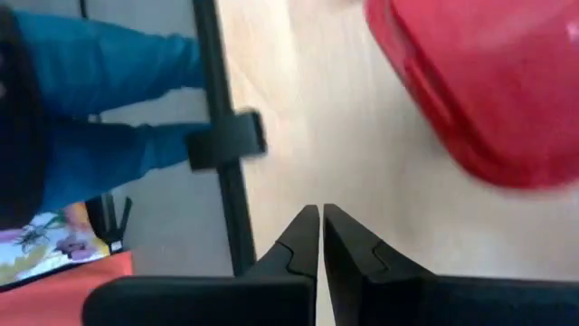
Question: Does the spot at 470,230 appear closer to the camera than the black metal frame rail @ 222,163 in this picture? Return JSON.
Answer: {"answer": true}

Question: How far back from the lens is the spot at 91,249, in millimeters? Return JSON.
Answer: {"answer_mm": 1491}

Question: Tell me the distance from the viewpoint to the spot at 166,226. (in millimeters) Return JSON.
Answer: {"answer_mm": 1461}

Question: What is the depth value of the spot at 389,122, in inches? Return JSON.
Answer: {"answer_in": 5.0}

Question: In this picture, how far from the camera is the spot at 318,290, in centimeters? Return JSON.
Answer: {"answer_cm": 15.2}

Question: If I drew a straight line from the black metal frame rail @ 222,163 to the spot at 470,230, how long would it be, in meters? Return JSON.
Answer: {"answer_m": 0.127}

